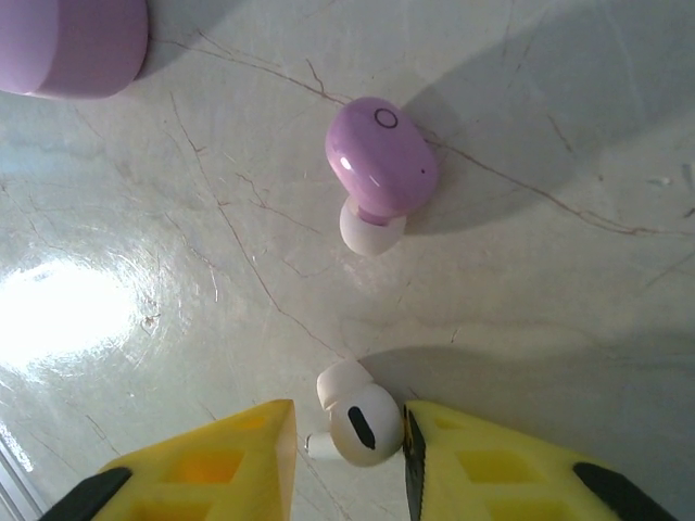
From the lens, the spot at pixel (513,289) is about 7.6 cm away.
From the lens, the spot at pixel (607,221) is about 6.6 cm away.
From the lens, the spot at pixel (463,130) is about 7.4 cm away.
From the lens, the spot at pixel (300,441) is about 11.3 cm away.
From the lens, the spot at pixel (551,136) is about 6.7 cm away.
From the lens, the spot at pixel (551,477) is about 6.0 cm away.
